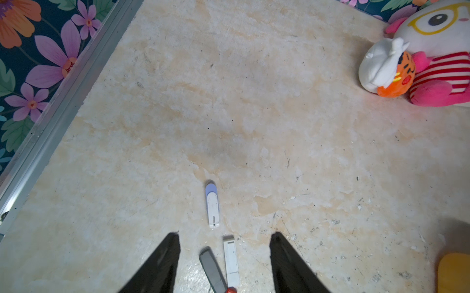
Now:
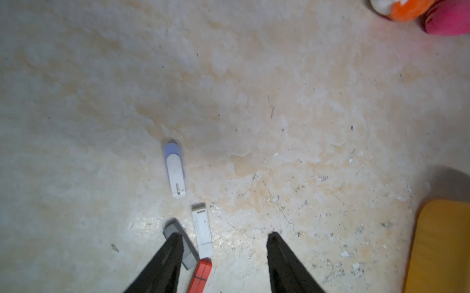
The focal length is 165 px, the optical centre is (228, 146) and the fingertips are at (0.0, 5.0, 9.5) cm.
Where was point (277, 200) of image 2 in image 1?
[295, 239]
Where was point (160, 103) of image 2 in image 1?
[204, 153]
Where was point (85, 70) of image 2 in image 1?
[157, 130]
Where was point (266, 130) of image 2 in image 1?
[284, 177]
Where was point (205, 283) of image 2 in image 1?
out of view
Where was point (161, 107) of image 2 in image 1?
[205, 156]
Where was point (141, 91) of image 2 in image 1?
[192, 144]
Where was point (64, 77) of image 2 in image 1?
[144, 134]
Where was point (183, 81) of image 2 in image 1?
[222, 138]
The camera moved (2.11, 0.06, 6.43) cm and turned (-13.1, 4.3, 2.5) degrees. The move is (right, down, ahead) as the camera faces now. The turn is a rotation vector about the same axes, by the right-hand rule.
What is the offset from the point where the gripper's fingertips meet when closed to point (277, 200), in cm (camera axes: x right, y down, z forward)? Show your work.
Match in image 1: (295, 239)
Lens distortion: small, but non-square pixels can throw off triangulation
Depth by eye ≈ 22.2 cm
Right of the camera ≈ 6.6 cm
Down from the camera ≈ 6.8 cm
Offset = (right, down, depth) - fingertips = (6.6, 6.8, 22.2) - (0.0, 5.0, 9.5) = (6.6, 1.8, 12.7) cm
Would closing now pinch that exact spot? no
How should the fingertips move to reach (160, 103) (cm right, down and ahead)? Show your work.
Match in image 1: (204, 153)
Lens distortion: small
Without the rotation = (204, 153) rotated by (13.1, -4.3, -2.5) degrees = (190, 116)
Parallax in x = 190 - 160 = 30 px
Pixels from centre = 190 - 228 = -38 px
Depth = (focal length × move right - pixels from centre × move ahead) / parallax = (165 × 2.11 - (-38) × 6.43) / 30 = (348.15 - (-244.34)) / 30 = 592.49 / 30 = 19.7 cm
Right of the camera ≈ -8.2 cm
Down from the camera ≈ -4.9 cm
Offset = (right, down, depth) - fingertips = (-8.2, -4.9, 19.7) - (0.0, 5.0, 9.5) = (-8.2, -9.9, 10.2) cm
Would closing now pinch that exact spot? no
